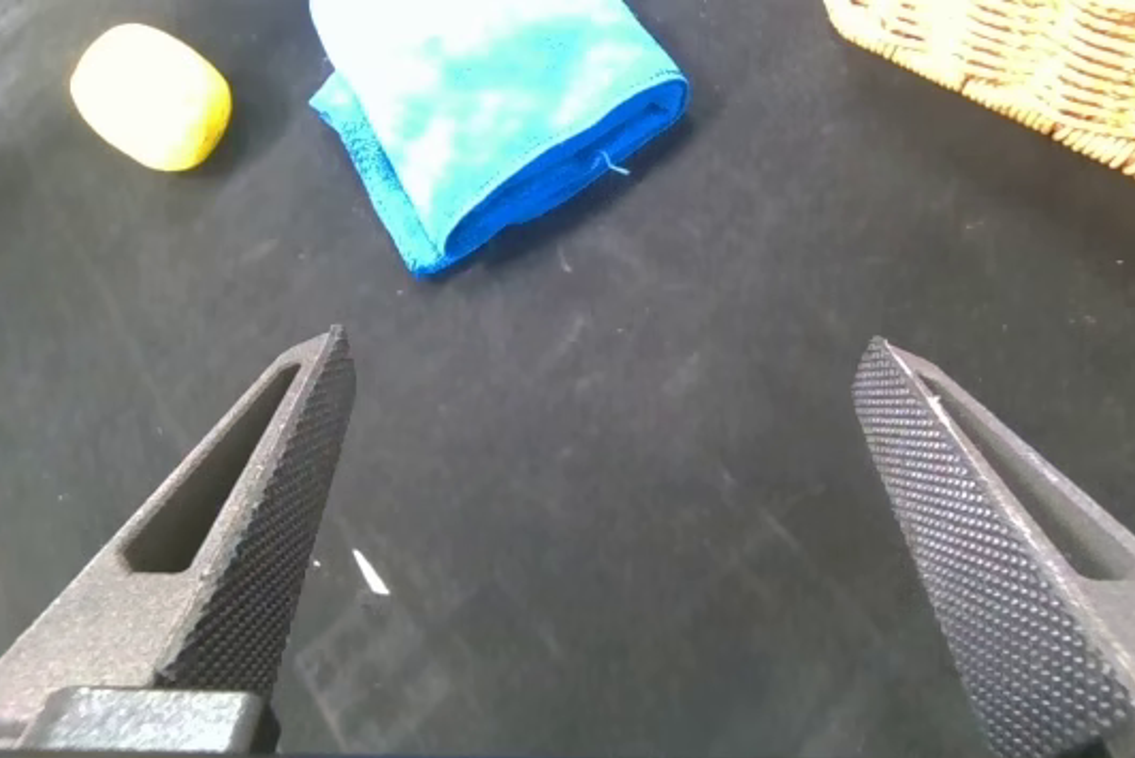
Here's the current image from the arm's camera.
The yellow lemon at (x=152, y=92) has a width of 2.9 in.
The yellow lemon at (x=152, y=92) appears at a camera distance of 13.0 in.
